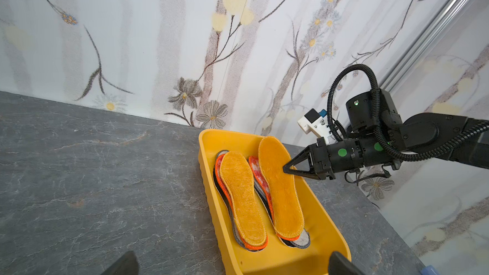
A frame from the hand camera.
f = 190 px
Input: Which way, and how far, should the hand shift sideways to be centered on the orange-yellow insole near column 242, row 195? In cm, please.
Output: Right 1.5 cm
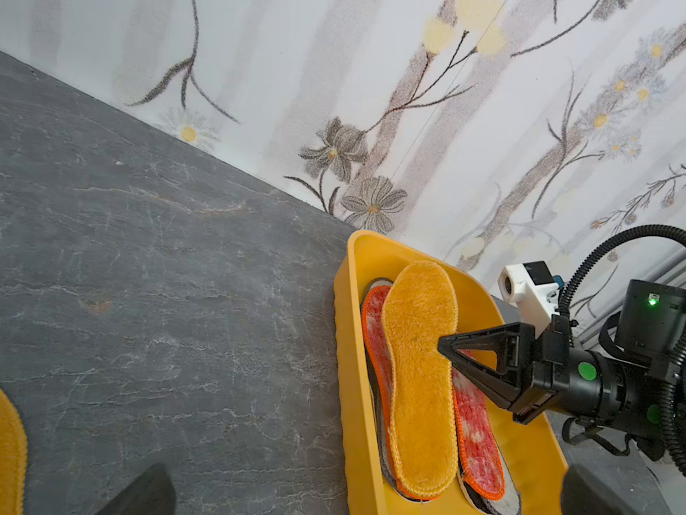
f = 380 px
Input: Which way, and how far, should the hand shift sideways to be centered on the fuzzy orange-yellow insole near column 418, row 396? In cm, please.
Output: Right 4.4 cm
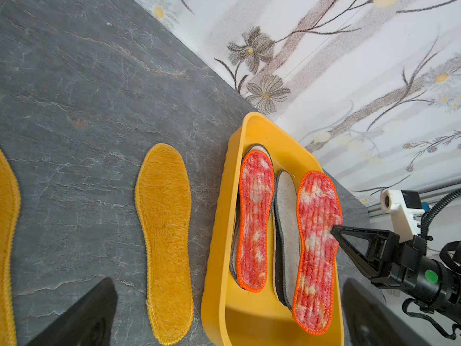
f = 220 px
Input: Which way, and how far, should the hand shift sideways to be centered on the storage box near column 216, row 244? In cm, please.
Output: Left 2.0 cm
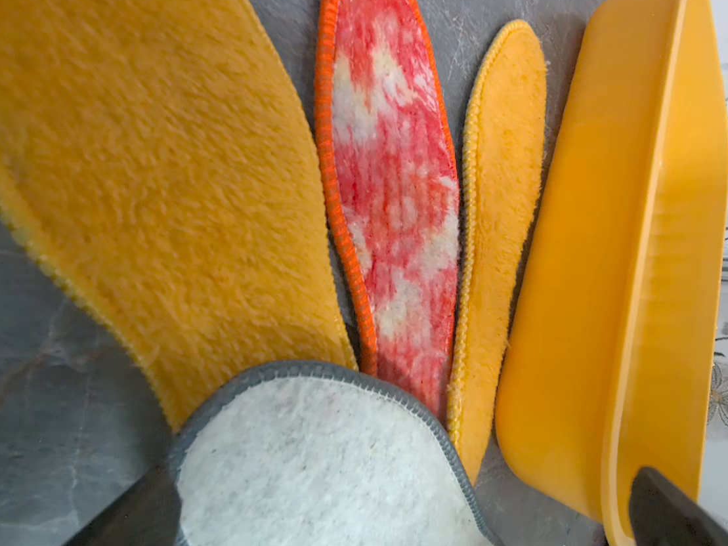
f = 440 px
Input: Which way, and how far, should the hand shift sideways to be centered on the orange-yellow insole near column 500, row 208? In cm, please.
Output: Right 4.8 cm
